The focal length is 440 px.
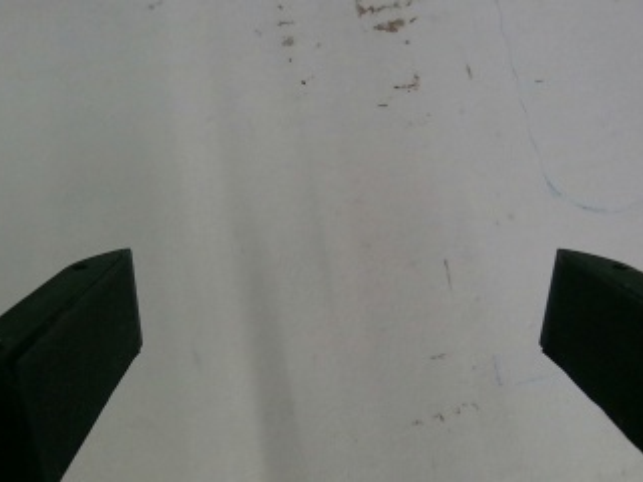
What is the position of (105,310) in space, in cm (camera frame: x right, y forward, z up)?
(-4.0, 7.9, -1.3)

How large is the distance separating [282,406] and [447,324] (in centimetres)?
8.7

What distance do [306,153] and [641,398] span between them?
0.17 metres

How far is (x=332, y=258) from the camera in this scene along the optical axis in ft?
0.69

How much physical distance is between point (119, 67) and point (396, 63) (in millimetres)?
138

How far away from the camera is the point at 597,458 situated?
8.53 inches

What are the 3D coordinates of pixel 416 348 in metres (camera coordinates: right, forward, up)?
(0.045, 0.210, -0.051)

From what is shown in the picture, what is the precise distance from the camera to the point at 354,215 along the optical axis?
21.3cm

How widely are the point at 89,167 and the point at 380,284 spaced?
14.7 cm

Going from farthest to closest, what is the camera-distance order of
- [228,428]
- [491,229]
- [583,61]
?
[583,61] > [491,229] > [228,428]

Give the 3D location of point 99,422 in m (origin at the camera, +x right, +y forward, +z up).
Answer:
(-0.097, 0.185, -0.079)

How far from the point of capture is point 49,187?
0.19m

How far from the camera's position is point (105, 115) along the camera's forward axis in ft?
0.66

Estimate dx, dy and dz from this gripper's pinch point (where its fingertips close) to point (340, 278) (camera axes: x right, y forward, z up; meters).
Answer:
(0.005, 0.096, -0.011)

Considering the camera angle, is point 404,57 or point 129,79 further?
point 404,57

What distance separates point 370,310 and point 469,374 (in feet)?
0.19

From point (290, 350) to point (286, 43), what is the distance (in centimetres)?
15.1

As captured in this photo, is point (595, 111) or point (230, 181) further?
point (595, 111)

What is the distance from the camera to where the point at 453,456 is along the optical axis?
206mm

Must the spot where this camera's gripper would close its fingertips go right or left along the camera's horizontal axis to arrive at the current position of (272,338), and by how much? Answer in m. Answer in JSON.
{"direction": "left", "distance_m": 0.026}

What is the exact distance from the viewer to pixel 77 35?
7.99 inches

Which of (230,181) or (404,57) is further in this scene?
(404,57)

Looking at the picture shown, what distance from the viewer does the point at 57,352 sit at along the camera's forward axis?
65mm

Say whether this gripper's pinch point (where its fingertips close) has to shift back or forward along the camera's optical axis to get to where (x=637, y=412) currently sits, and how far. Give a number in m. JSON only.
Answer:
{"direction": "back", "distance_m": 0.036}

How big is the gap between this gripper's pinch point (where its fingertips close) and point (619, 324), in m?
0.06

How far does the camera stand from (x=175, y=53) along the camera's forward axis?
0.687ft

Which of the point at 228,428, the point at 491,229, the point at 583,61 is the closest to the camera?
the point at 228,428
